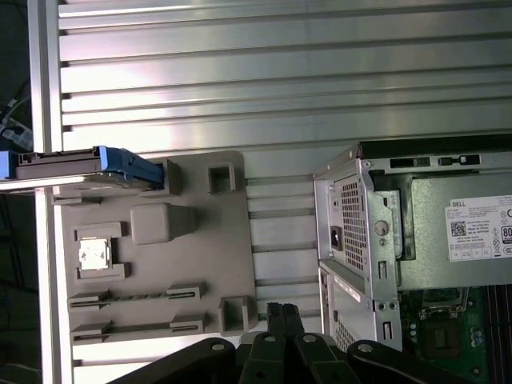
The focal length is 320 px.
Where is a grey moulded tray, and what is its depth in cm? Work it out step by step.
Pixel: (158, 260)
Edge pixels: (66, 259), (249, 241)
Span in the image = sqrt((249 - 66)**2 + (259 - 241)**2) = 184 px
Actual span ~ 21.6 cm
Distance = focal length * actual span / span in the image = 320 * 21.6 / 184 = 37.6 cm
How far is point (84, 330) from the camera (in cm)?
34.4
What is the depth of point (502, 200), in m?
0.21
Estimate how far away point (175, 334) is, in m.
0.34
